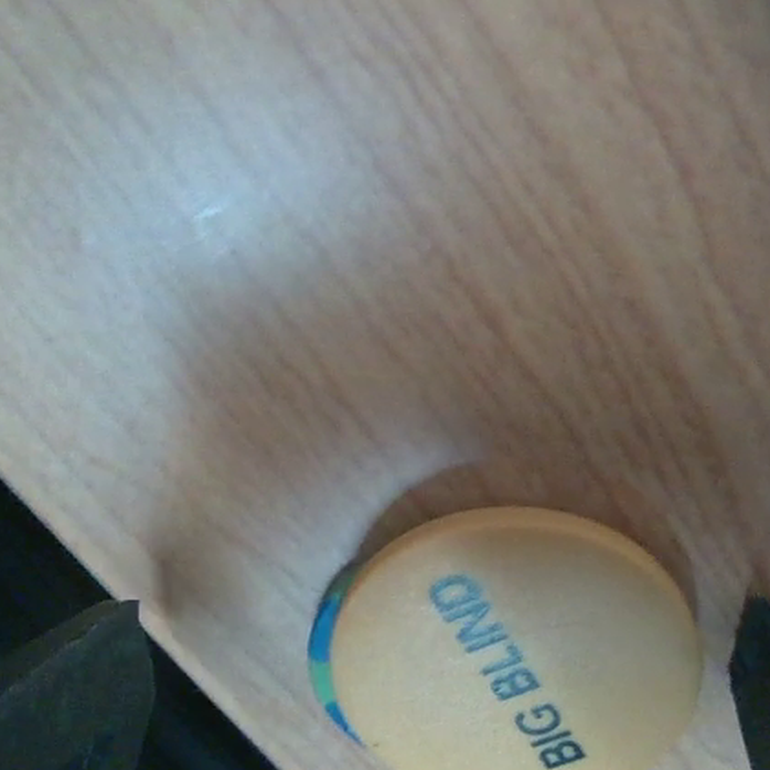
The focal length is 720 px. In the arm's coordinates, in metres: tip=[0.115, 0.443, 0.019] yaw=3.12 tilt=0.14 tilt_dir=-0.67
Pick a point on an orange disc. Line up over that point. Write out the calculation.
Orange disc: pixel (518, 653)
Where the gripper would land: (444, 640)
Gap right in the image ≈ 0.010 m
Gap up in the image ≈ 0.000 m
Image right, in the arm's axes = (cos(yaw), sin(yaw)) = (cos(3.12), sin(3.12)) = (-1.000, 0.022)
Image up, in the arm's axes = (-sin(yaw), cos(yaw)) = (-0.022, -1.000)
Move = gap right * image right + gap up * image up = 0.010 * (-1.000, 0.022) + 0.000 * (-0.022, -1.000) = (-0.010, 0.000) m
Goal = tip + move = (0.115, 0.443) + (-0.010, 0.000) = (0.105, 0.443) m
Length of the move = sqrt((-0.010)^2 + 0.000^2) = 0.010 m
Lined up to begin with (within 0.02 m)? 0.010 < 0.02, so yes
